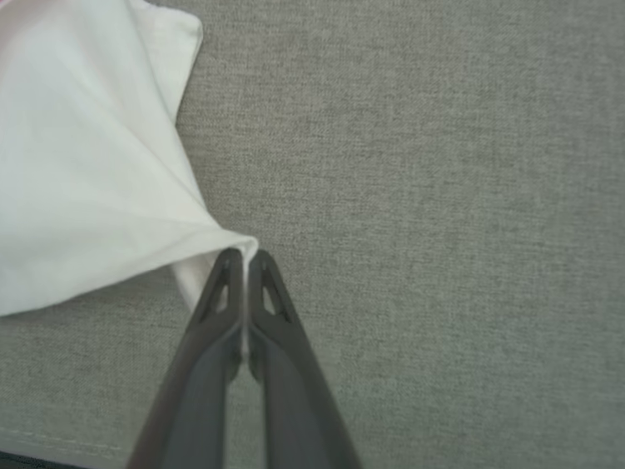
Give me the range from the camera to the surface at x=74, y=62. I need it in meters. Maybe 0.117 meters.
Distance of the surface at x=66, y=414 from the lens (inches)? Close to 5.2 inches.
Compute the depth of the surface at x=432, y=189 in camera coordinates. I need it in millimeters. The depth is 153 millimeters.
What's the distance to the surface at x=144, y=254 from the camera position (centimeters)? 11.6 centimeters, roughly.
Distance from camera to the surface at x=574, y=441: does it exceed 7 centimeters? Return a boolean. True
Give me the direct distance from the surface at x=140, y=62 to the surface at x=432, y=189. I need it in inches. Straight line: 4.3 inches.
